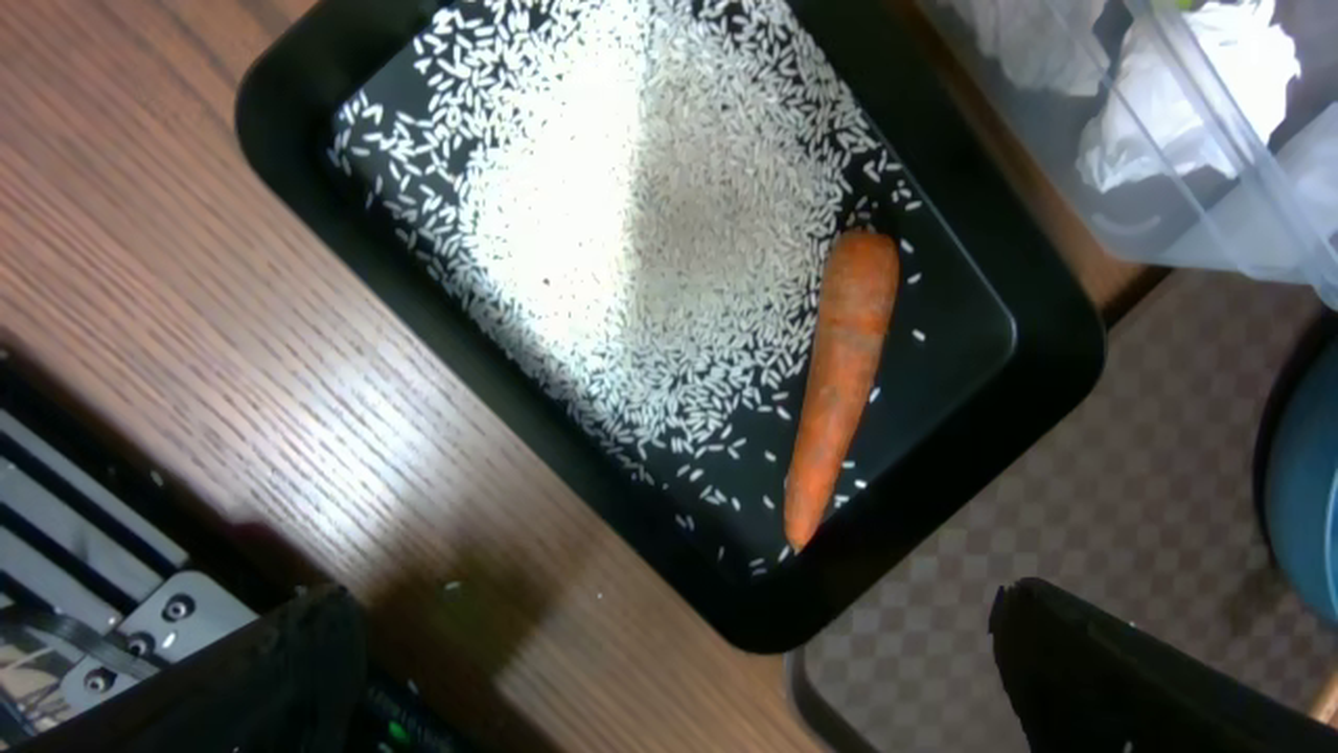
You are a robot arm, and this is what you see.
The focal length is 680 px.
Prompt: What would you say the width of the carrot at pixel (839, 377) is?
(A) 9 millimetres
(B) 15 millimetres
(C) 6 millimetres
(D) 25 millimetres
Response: D

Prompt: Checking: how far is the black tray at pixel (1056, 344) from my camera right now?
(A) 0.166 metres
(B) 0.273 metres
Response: B

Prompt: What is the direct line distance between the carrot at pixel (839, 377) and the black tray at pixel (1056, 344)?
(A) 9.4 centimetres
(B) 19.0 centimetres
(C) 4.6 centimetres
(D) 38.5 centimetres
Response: A

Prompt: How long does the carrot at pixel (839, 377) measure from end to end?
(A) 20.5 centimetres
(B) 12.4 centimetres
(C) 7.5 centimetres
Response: B

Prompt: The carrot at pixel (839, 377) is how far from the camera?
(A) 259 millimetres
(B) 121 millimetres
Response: A

